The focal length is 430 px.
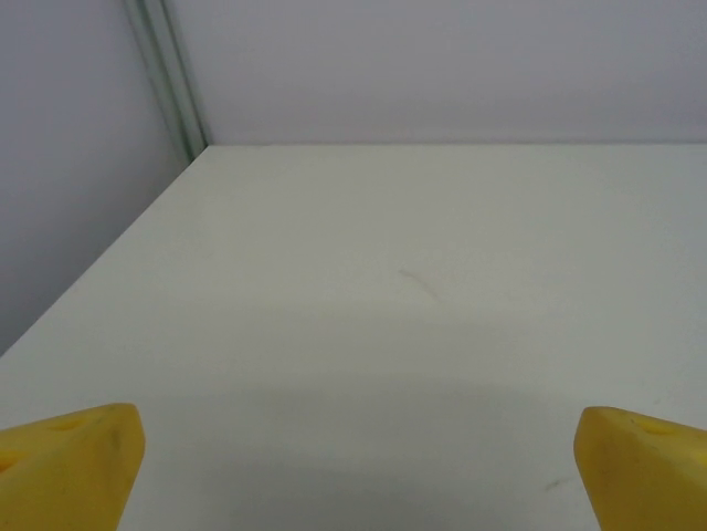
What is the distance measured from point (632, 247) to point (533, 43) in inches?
8.78

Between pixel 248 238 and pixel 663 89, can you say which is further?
pixel 663 89

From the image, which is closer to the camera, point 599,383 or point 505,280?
point 599,383

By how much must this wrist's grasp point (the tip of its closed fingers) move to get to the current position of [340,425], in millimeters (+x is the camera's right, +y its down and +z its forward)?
(-6, 38, 104)

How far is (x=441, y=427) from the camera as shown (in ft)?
0.633

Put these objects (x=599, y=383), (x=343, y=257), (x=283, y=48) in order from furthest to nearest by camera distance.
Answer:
1. (x=283, y=48)
2. (x=343, y=257)
3. (x=599, y=383)

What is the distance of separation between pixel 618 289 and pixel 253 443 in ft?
0.711

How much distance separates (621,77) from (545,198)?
172 mm

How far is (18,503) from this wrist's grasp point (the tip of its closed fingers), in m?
0.059

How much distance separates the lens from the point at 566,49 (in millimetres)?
390

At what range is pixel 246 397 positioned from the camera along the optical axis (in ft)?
0.699

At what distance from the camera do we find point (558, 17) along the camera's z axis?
37.6 cm

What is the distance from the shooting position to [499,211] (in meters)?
0.320

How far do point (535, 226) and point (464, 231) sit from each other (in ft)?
0.163

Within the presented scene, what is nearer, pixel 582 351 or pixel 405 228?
pixel 582 351

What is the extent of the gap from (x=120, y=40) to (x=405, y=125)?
289mm

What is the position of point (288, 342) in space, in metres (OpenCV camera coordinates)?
(-0.034, 0.042, 0.238)

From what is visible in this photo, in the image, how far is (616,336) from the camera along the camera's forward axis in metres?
0.223

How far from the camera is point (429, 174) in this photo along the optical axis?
37.2 cm

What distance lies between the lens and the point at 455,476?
0.576ft

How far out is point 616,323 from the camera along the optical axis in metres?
0.230

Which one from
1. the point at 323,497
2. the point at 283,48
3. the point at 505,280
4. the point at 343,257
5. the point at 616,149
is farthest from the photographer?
the point at 283,48

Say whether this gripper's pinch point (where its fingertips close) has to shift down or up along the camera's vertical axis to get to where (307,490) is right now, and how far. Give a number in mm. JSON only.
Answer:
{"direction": "down", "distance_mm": 57}

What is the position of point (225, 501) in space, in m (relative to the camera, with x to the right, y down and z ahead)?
(-0.051, 0.096, 0.175)

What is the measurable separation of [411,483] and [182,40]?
0.463 metres

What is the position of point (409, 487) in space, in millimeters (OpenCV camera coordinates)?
(24, 89, 174)

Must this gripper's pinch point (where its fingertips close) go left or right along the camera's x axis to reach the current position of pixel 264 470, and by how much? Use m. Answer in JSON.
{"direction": "left", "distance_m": 0.038}
